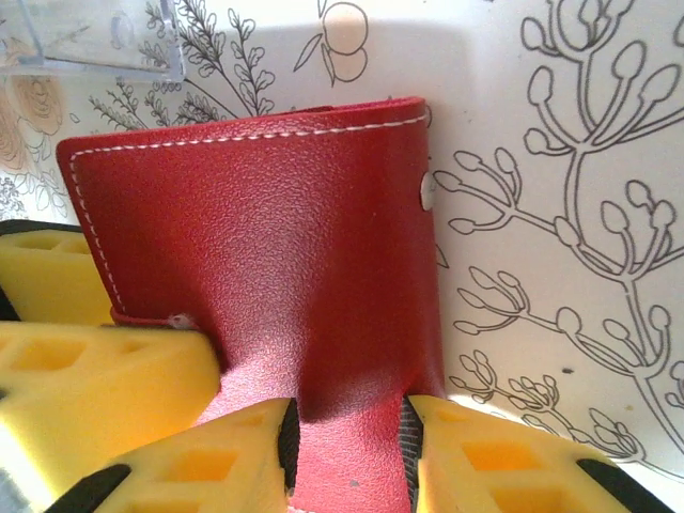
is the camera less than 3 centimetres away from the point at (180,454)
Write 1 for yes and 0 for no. 0
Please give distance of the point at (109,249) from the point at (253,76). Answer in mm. 49 millimetres.
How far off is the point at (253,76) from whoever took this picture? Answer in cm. 9.1 centimetres.
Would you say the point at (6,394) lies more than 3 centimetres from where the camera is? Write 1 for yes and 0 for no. 1
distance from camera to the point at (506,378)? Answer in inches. 3.5 inches.
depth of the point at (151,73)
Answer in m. 0.106 metres.
